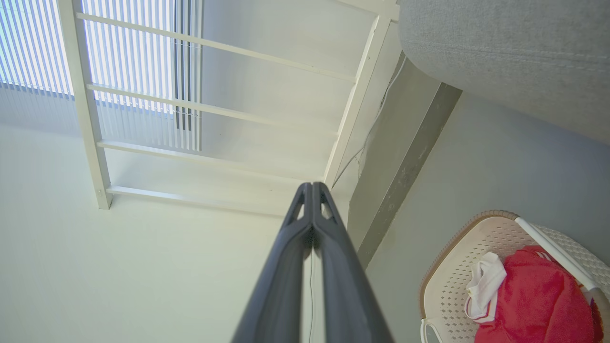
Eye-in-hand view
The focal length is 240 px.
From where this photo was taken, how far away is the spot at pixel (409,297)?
It's roughly 70.9 centimetres from the lens.
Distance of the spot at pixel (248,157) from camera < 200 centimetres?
Yes.
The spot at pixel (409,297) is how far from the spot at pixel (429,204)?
They're about 29.4 centimetres apart.
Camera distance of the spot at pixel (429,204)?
68.7 centimetres or so.
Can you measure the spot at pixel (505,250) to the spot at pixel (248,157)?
~93.2 centimetres
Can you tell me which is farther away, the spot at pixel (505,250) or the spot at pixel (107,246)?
The farther one is the spot at pixel (107,246).
